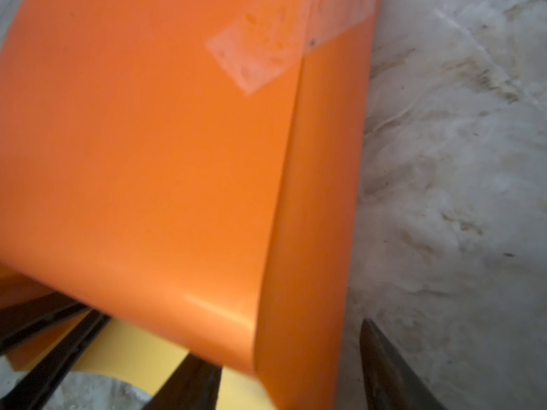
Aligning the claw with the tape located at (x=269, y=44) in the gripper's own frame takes 1 cm to the left and 9 cm up.
